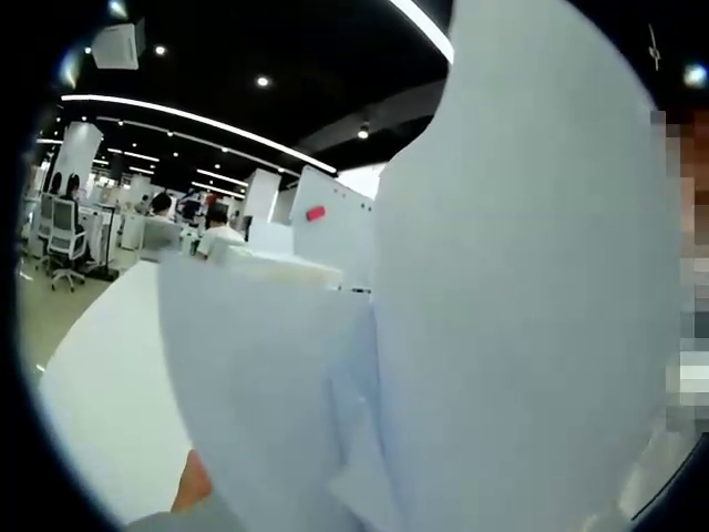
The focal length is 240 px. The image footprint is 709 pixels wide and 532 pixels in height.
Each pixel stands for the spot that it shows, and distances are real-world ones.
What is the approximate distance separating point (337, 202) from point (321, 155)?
3768mm

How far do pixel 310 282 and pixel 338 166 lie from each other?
4.65 metres

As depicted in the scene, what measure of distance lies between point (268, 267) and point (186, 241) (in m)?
2.60

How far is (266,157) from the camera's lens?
4.72 m

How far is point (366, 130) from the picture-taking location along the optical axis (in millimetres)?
2794

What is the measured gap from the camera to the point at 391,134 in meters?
3.24

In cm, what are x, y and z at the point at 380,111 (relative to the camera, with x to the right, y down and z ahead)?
(8.1, -198.7, 250.1)

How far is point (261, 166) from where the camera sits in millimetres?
5178

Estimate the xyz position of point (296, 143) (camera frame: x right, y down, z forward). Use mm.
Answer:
(-1477, -2349, 3815)

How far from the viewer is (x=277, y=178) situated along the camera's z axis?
5.57 meters

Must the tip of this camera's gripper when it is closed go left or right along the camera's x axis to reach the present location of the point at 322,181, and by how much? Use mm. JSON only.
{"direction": "left", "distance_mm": 280}

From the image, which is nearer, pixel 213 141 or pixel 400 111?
pixel 400 111

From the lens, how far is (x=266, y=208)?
5.48 metres

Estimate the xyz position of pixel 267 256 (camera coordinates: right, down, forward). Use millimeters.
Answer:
(-363, -37, 737)

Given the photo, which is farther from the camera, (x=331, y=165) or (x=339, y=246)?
(x=331, y=165)

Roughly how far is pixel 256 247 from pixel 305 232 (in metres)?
0.32

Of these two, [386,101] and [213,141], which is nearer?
[386,101]

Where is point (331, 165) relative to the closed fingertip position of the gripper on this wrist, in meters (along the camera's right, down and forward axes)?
(-0.950, -2.336, 4.727)

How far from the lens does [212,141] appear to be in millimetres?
3756

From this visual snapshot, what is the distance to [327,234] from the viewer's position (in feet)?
4.28

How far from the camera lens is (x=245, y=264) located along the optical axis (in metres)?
0.65

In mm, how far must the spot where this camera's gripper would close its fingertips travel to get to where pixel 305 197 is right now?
1158

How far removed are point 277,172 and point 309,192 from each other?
535.4cm

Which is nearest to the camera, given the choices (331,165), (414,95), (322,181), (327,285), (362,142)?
(327,285)

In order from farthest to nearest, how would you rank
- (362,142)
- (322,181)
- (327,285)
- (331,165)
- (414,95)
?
(331,165)
(362,142)
(414,95)
(322,181)
(327,285)

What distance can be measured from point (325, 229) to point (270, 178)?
525.5 cm
